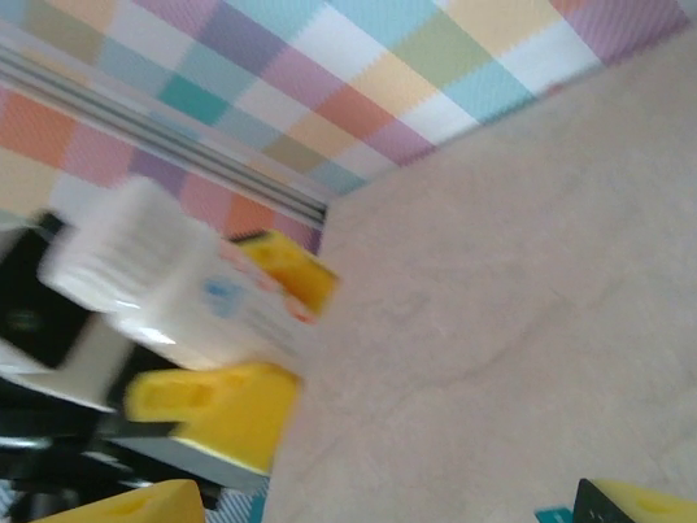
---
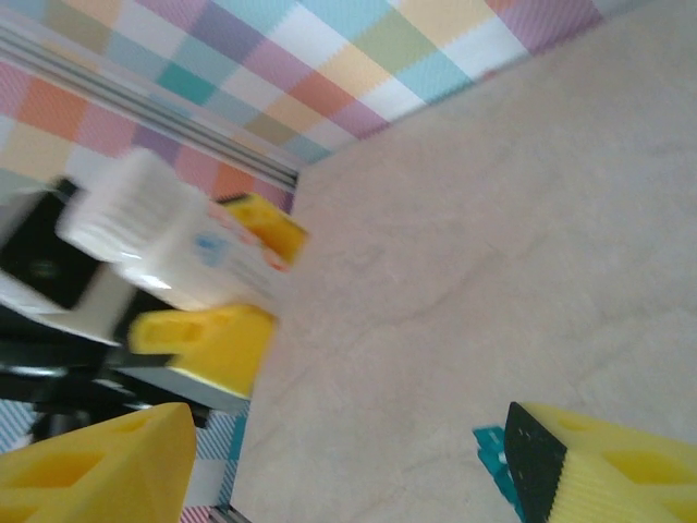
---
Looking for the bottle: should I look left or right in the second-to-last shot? left
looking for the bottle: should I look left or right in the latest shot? left
